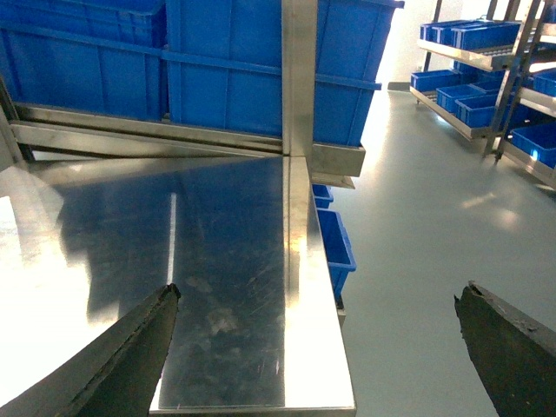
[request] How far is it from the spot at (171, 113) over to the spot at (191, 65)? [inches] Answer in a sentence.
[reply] I get 4.7 in.
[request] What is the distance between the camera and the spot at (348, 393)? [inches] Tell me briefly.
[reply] About 11.7 in.
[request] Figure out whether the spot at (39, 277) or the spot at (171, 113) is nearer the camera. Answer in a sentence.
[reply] The closer one is the spot at (39, 277).
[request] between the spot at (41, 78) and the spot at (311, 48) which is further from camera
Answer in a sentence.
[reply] The spot at (41, 78) is farther.
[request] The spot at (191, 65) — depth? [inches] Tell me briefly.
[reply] Roughly 29.1 in.
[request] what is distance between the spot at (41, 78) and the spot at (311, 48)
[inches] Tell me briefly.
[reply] Roughly 24.8 in in a straight line.
